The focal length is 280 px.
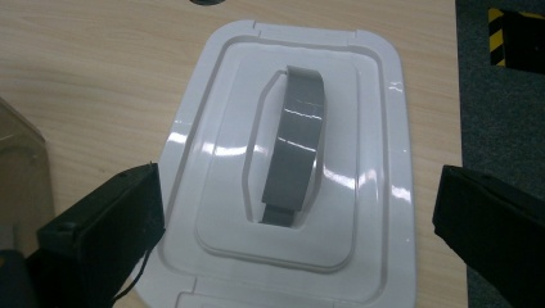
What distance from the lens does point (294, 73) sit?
0.191 metres

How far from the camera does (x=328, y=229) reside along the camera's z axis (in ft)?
0.553

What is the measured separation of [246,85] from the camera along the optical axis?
227 millimetres

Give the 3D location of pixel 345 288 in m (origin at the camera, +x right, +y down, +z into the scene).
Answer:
(0.041, 0.076, 0.157)

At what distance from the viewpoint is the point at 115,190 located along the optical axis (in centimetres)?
6.9

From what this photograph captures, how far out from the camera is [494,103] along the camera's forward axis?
3.177 feet

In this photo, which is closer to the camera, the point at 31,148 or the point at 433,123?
the point at 31,148

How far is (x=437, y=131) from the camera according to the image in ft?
0.692

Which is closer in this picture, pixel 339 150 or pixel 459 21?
pixel 339 150

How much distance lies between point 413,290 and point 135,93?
0.245m

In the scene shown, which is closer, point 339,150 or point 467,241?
point 467,241

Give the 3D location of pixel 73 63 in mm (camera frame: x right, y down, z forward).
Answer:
(-181, -82, 253)

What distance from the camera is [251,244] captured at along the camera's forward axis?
0.541 ft

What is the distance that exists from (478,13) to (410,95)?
1335 millimetres

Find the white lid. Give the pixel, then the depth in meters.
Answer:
(289,167), 0.160 meters

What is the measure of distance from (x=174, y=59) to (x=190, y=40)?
2.7cm

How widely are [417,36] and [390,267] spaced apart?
21.2 centimetres

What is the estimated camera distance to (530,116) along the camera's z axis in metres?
0.939
